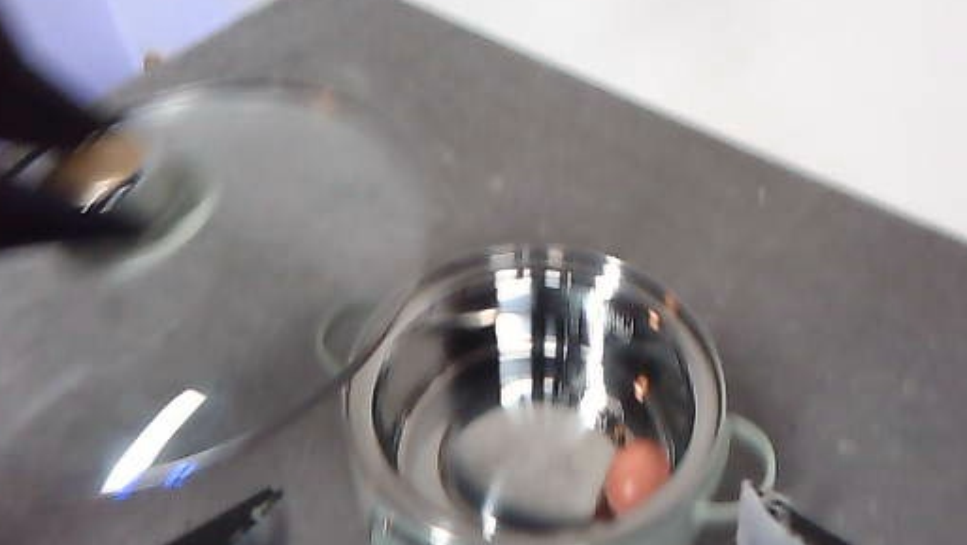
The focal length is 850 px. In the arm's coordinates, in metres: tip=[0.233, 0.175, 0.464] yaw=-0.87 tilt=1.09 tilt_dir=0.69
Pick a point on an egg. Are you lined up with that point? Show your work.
Egg: pixel (636, 472)
Where the gripper would land if lowered straight down: below the picture
Gap right in the picture: about 0.082 m
Gap up in the picture: about 0.229 m
Picture right, in the arm's axes = (cos(yaw), sin(yaw)) = (cos(-0.87), sin(-0.87)) = (0.645, -0.764)
Picture up, in the arm's axes = (-sin(yaw), cos(yaw)) = (0.764, 0.645)
Move = gap right * picture right + gap up * picture up = 0.082 * (0.645, -0.764) + 0.229 * (0.764, 0.645) = (0.228, 0.085) m
New position = tip + move = (0.233, 0.175) + (0.228, 0.085) = (0.461, 0.260) m
Length of the move = sqrt(0.228^2 + 0.085^2) = 0.243 m
Lined up (within 0.02 m)? 0.243 >= 0.02, so no
